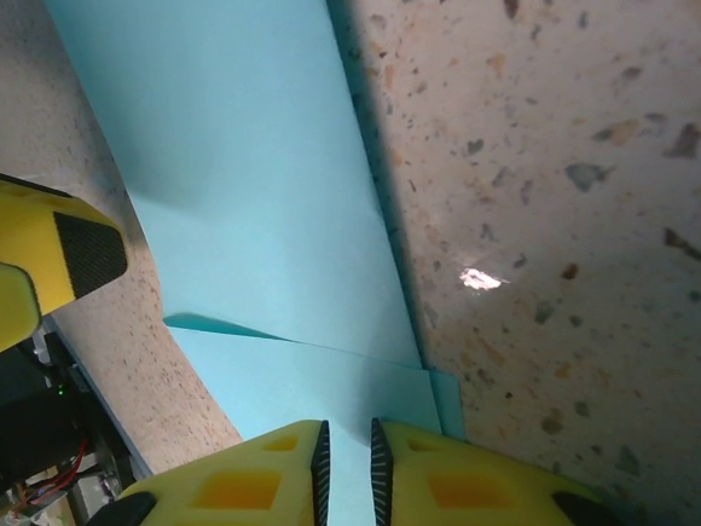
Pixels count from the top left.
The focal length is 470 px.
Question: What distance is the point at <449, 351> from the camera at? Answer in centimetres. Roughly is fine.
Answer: 8

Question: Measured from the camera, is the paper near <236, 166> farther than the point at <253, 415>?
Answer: no

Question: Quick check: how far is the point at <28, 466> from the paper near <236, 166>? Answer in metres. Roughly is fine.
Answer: 0.38

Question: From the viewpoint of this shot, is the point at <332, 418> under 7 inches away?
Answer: yes

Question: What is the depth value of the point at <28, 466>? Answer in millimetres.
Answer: 353

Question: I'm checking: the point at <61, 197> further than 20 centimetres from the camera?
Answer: no

